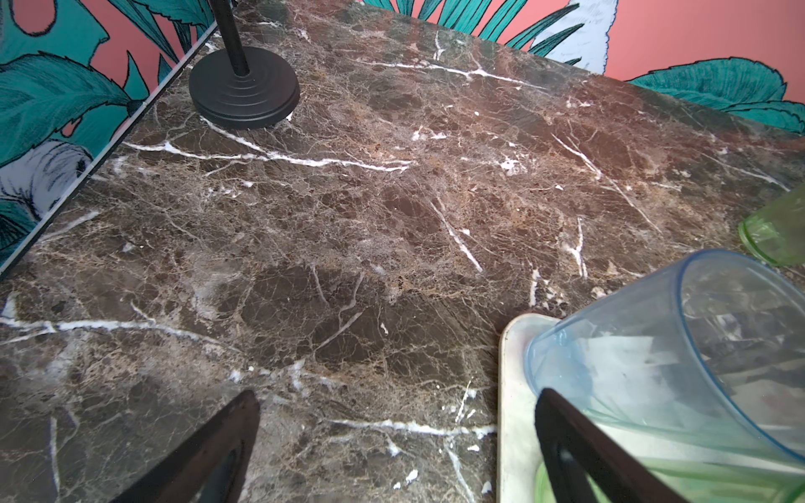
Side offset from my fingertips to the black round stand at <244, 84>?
left by 15.7 cm
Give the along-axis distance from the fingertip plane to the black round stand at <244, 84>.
28.6 cm
